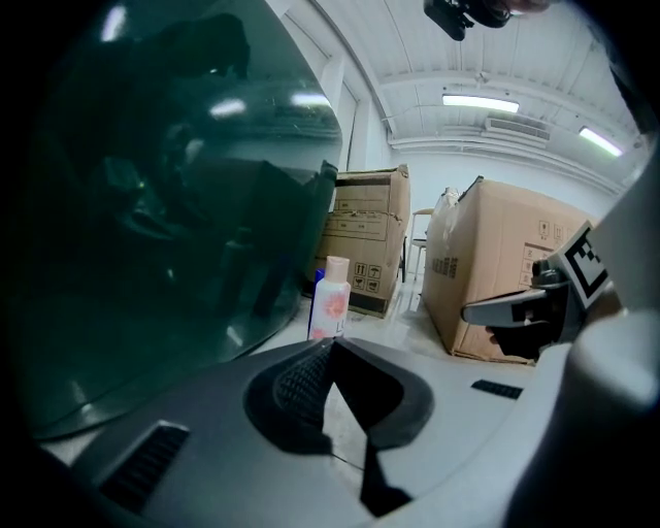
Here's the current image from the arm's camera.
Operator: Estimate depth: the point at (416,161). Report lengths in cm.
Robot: 262.1 cm
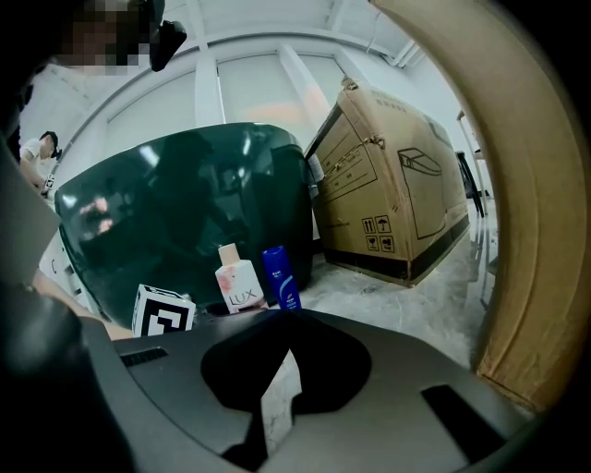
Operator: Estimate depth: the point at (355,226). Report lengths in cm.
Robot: 41.7 cm
